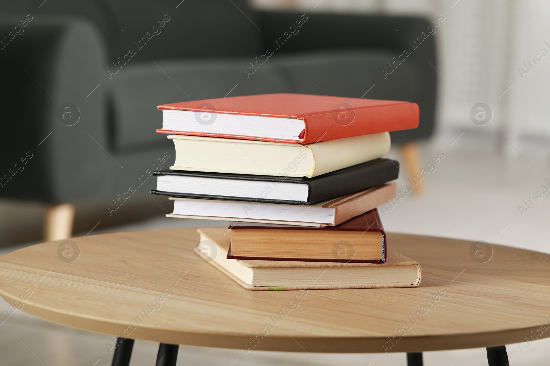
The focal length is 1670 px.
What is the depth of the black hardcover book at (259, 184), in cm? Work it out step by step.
Edge pixels: (150, 192), (397, 178)
Physical size ≈ 30.8 cm
Size in the image = √((397 − 150)² + (192 − 178)²) = 247 px
Distance from the camera = focal length × physical size / size in the image = 1670 × 30.8 / 247 = 208.2 cm
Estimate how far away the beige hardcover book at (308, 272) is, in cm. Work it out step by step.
Edge pixels: (197, 250), (421, 280)
Physical size ≈ 27.7 cm
Size in the image = √((421 − 197)² + (280 − 250)²) = 226 px
Distance from the camera = focal length × physical size / size in the image = 1670 × 27.7 / 226 = 204.7 cm
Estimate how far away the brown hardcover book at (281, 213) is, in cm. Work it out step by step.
Edge pixels: (167, 216), (389, 200)
Physical size ≈ 27.7 cm
Size in the image = √((389 − 167)² + (216 − 200)²) = 223 px
Distance from the camera = focal length × physical size / size in the image = 1670 × 27.7 / 223 = 207.4 cm
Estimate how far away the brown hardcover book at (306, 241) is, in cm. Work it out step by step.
Edge pixels: (230, 235), (385, 235)
Physical size ≈ 19.1 cm
Size in the image = 385 − 230 = 155 px
Distance from the camera = focal length × physical size / size in the image = 1670 × 19.1 / 155 = 205.8 cm
